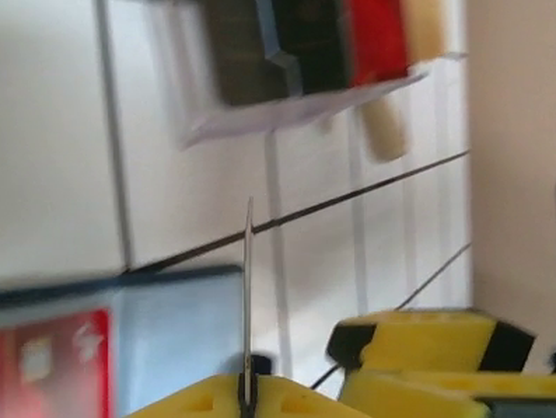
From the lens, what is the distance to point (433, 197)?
50.9cm

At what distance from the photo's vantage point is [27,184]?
0.521 ft

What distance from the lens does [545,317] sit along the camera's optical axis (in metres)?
0.653

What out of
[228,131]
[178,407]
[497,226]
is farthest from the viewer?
[497,226]

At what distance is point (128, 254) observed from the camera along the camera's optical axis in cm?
19.4

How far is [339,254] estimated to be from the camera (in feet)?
1.127

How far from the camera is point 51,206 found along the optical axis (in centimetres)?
16.6

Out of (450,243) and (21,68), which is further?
(450,243)

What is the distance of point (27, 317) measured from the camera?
0.495 ft

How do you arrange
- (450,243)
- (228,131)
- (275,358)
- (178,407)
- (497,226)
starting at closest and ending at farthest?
(178,407), (228,131), (275,358), (450,243), (497,226)

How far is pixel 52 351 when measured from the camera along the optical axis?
6.13 inches

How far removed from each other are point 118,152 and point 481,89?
541 millimetres

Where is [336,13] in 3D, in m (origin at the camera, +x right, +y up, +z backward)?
(0.022, 0.073, -0.207)

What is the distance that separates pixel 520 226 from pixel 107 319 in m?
0.576

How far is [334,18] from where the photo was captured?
0.207 metres

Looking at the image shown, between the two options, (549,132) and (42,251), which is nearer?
(42,251)

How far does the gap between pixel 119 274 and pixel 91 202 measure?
0.028 metres

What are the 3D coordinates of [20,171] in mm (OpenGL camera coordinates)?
(-75, 11, -157)

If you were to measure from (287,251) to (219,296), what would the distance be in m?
0.071

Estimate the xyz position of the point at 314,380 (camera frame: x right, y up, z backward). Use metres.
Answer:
(0.020, -0.098, -0.319)

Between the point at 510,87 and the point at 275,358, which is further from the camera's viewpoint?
the point at 510,87

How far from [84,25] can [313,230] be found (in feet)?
0.578

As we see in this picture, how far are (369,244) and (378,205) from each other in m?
0.031
